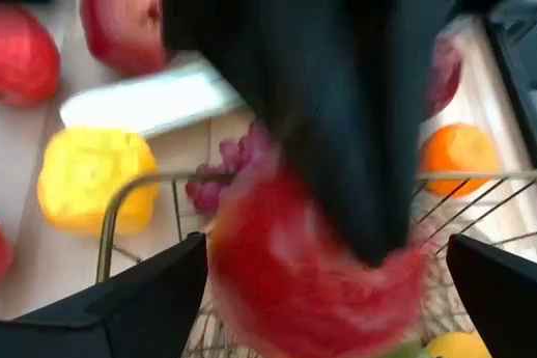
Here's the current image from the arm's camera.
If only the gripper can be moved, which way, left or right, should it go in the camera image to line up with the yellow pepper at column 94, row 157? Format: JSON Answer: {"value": "left"}
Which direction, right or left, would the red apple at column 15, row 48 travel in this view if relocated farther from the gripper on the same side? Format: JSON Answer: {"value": "left"}
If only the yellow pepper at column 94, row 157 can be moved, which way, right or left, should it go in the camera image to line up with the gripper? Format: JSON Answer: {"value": "right"}
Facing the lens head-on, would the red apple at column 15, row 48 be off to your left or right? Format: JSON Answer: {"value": "right"}
